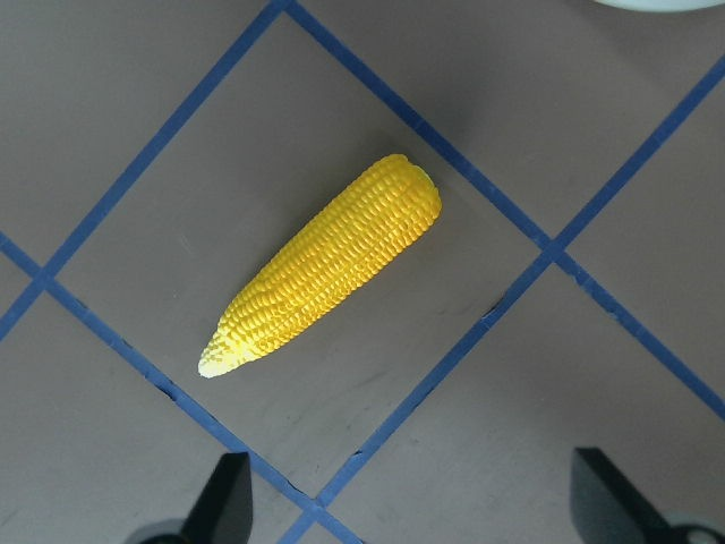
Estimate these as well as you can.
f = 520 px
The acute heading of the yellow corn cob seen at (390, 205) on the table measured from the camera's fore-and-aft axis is 46°.
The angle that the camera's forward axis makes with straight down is 5°.
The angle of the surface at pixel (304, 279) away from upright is 87°.
